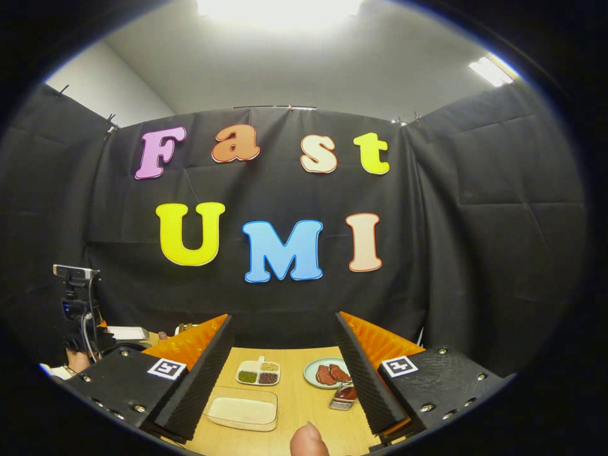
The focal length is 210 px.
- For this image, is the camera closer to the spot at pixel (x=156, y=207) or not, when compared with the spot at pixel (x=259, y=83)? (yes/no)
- Yes.
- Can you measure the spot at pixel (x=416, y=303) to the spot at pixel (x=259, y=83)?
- About 111.4 inches.
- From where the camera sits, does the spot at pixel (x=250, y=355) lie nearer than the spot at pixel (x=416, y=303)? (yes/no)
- Yes.
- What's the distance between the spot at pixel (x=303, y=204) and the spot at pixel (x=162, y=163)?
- About 28.3 inches.
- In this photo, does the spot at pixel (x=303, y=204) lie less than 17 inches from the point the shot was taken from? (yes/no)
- No.
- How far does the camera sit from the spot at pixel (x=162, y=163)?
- About 29.7 inches.
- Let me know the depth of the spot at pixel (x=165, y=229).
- About 29.3 inches.
